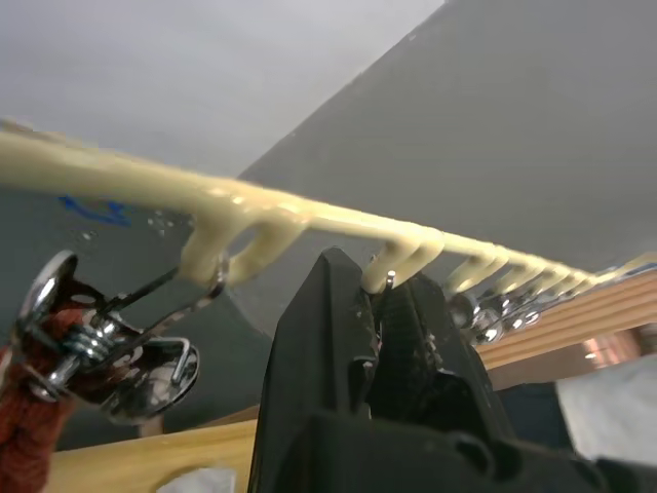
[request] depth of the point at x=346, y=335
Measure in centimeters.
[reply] 6.4 centimeters
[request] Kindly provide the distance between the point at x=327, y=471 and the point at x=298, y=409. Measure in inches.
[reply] 0.6 inches
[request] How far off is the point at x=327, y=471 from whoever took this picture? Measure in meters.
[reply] 0.046 meters
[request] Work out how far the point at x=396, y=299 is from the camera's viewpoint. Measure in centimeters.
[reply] 7.6 centimeters
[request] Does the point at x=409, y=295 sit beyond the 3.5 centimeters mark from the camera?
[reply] yes
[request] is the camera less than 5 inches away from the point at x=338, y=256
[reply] yes
